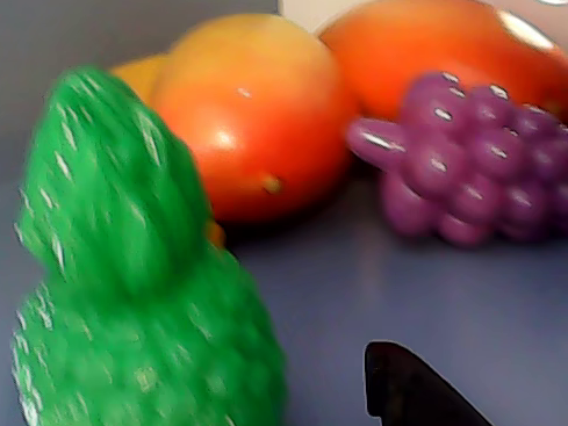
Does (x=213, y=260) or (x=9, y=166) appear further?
(x=9, y=166)

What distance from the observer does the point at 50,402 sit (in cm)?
10.4

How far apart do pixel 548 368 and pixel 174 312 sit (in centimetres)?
9.2

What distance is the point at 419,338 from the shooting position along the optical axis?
6.76 inches

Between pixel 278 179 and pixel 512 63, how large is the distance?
0.271ft

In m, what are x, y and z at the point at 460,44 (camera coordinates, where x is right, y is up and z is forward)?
(0.053, 0.050, 0.225)

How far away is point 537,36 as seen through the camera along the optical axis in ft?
0.769

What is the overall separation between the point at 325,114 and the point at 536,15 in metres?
0.104

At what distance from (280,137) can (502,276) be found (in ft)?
0.223

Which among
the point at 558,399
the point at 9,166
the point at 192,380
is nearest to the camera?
the point at 192,380

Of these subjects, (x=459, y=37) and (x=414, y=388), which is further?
(x=459, y=37)

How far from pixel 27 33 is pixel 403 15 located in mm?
133

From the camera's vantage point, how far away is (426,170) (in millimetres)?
190

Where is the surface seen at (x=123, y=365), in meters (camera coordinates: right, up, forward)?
(-0.021, -0.020, 0.099)

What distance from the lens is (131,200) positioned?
0.302 ft

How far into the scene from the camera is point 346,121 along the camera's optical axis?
0.701 feet

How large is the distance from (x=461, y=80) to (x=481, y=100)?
0.084 ft

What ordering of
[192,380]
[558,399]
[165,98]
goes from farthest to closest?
[165,98] > [558,399] > [192,380]

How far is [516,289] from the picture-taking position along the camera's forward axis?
18.9cm

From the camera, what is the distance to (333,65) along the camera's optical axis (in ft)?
0.737

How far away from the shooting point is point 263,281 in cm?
20.2

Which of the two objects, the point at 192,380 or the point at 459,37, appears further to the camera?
the point at 459,37

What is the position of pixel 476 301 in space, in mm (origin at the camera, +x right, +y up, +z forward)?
(47, -22, 185)
